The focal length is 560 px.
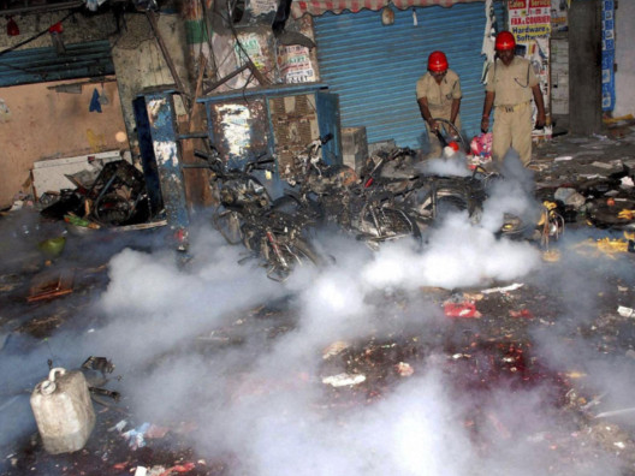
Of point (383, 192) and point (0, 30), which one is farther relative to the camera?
point (0, 30)

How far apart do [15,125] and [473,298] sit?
10.2 meters

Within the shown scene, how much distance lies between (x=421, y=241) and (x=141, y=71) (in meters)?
7.84

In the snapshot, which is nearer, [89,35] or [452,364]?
[452,364]

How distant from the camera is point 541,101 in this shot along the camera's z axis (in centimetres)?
778

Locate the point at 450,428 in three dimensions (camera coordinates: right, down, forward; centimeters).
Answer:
(82, 117, 344)

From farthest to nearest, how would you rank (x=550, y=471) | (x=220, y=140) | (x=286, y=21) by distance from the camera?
(x=286, y=21)
(x=220, y=140)
(x=550, y=471)

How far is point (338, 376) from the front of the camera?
4.19m

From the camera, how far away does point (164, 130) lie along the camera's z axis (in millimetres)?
8307

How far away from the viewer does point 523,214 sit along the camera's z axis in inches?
253

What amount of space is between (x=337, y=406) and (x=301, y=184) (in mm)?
3127

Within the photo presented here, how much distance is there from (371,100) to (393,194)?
18.9 ft

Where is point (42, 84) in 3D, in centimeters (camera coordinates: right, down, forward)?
(-544, -304, 1147)

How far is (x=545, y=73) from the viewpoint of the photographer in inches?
441

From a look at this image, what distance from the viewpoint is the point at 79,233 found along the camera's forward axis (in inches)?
355

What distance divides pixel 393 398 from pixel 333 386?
1.58 feet

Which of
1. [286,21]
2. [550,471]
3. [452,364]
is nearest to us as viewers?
[550,471]

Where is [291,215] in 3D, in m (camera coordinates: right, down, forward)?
(-0.27, -0.23, 5.87)

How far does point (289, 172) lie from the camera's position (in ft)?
28.1

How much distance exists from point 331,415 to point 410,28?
911 centimetres

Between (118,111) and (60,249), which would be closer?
(60,249)

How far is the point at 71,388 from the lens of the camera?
3.83 meters

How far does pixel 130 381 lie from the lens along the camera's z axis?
4558 millimetres
